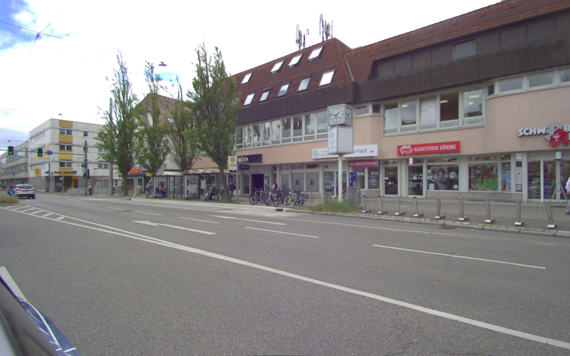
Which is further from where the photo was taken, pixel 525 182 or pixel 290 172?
pixel 290 172

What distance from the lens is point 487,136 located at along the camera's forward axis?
1700 centimetres

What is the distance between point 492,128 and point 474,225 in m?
9.71

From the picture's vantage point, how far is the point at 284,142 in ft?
85.9

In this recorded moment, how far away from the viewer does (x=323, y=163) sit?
80.4ft

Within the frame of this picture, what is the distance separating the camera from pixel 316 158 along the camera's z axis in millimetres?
23361

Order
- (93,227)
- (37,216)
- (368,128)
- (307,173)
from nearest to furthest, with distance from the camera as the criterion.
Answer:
(93,227) < (37,216) < (368,128) < (307,173)

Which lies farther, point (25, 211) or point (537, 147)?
point (25, 211)

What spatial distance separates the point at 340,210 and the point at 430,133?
366 inches

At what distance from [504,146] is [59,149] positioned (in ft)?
245

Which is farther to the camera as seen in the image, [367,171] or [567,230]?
[367,171]

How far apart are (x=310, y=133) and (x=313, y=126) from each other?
116 centimetres

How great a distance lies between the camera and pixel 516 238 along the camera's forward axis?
762 centimetres

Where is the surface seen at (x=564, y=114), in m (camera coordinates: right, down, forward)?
(13.96, -2.98, 14.57)

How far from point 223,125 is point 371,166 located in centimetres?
1162

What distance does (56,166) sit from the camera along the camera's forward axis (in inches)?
2434

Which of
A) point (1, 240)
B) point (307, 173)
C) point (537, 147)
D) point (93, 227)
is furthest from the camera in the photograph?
point (307, 173)

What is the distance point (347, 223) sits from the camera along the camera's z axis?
10.9 m

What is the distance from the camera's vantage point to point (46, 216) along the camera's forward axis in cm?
1369

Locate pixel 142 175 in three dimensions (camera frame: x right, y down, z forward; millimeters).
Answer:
(-21395, -279, 45863)

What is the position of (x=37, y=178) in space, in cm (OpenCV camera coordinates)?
(-5769, 39, 7019)

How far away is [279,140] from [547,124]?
17914 mm

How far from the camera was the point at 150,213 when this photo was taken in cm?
1502
